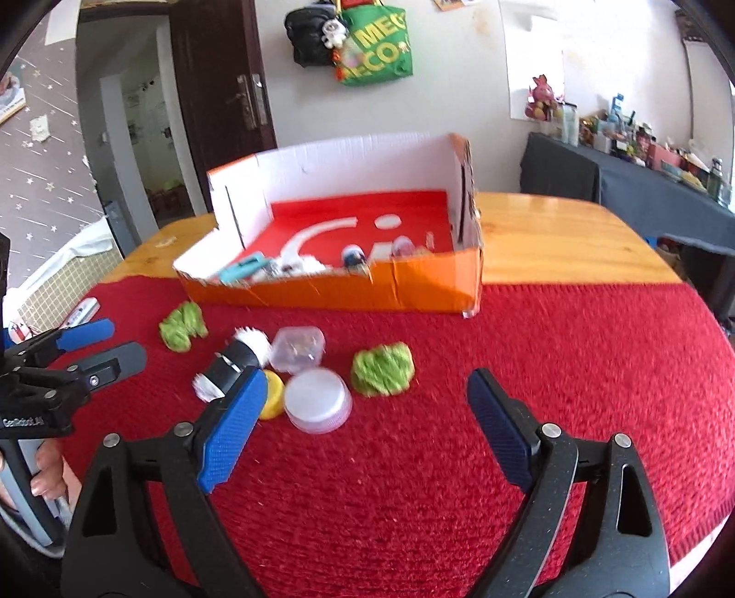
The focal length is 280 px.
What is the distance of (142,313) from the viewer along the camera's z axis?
26.4 centimetres

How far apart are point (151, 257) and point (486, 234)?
558mm

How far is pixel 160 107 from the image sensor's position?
289.7 centimetres

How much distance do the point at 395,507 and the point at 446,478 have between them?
0.03 meters

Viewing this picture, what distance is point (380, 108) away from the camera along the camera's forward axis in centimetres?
113.5

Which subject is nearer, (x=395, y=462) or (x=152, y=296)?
(x=395, y=462)

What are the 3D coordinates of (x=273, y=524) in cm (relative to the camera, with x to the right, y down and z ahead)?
(-4.6, 11.4, 10.0)

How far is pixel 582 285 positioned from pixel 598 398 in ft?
0.41

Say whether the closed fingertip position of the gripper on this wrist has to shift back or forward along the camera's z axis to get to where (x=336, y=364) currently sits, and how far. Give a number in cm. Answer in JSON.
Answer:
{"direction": "forward", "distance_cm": 5.4}

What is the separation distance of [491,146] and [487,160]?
75 mm

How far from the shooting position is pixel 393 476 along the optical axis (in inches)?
4.68

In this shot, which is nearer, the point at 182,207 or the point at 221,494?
the point at 221,494

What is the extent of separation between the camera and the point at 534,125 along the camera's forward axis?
0.99 metres

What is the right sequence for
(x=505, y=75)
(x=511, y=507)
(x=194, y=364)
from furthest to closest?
(x=505, y=75)
(x=194, y=364)
(x=511, y=507)

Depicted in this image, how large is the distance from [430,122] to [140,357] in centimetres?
137.7

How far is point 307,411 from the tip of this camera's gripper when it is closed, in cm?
4.6

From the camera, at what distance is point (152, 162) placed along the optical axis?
353.3 centimetres

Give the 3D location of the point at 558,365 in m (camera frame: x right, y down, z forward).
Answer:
(0.127, 0.048, 0.151)

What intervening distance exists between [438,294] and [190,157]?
1936 millimetres

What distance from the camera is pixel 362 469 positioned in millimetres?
124

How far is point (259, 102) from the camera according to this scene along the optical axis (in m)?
0.92

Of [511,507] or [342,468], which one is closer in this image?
[511,507]

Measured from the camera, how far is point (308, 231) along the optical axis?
0.36 meters

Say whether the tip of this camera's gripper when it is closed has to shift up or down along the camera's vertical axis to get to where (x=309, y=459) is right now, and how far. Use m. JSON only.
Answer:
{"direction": "down", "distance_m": 0.052}

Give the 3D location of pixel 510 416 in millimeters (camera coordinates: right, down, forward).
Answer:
(44, 37, 72)

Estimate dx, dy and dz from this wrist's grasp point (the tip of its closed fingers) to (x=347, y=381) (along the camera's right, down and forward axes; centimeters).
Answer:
(-1.2, 1.8, 4.1)

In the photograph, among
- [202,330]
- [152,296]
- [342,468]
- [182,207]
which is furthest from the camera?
[182,207]
